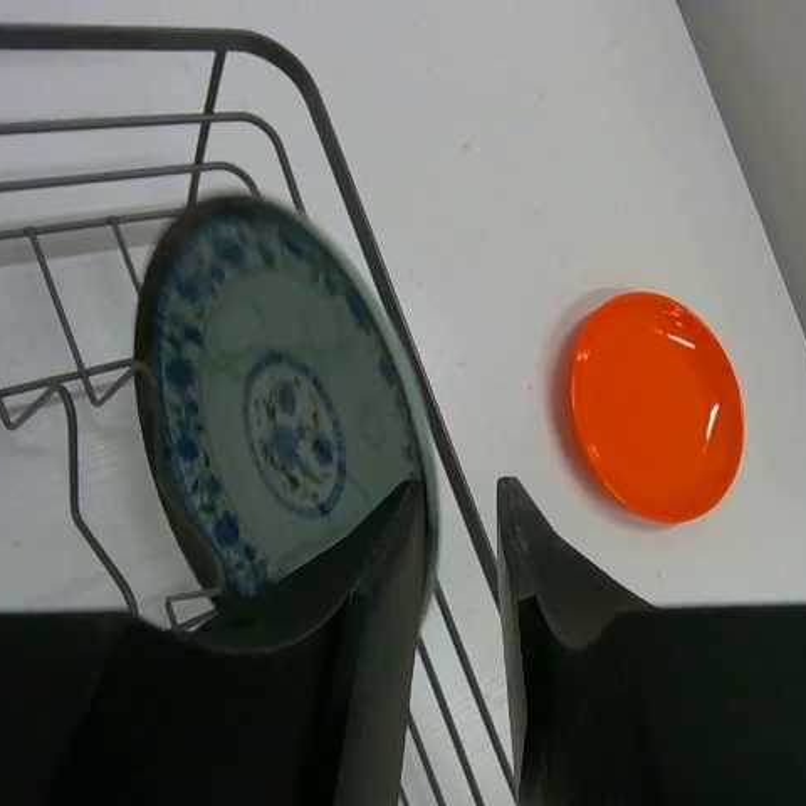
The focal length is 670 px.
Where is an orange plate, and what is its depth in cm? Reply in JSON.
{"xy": [654, 385], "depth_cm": 44.3}
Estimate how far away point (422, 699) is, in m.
0.331
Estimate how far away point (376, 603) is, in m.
0.097
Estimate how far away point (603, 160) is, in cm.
46.9
